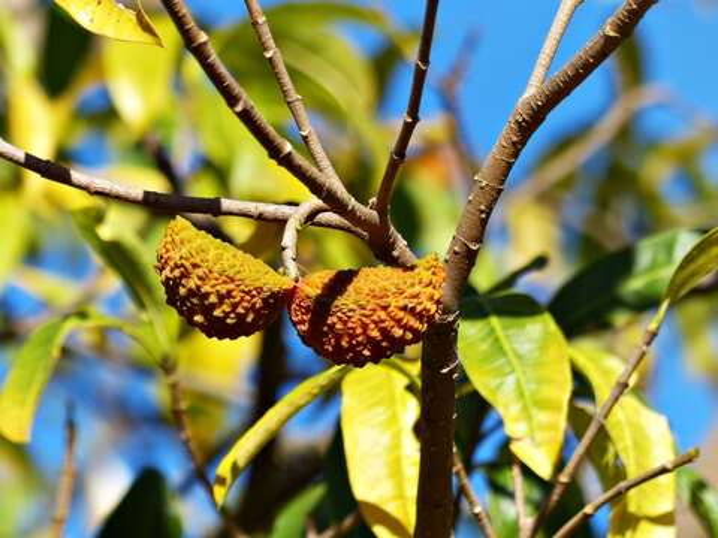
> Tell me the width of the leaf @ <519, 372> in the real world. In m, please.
0.037
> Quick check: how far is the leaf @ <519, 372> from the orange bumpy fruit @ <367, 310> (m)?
0.146
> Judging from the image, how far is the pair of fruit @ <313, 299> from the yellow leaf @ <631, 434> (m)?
0.195
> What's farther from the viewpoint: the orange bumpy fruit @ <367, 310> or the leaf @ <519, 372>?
leaf
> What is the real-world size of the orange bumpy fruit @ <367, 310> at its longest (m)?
0.047
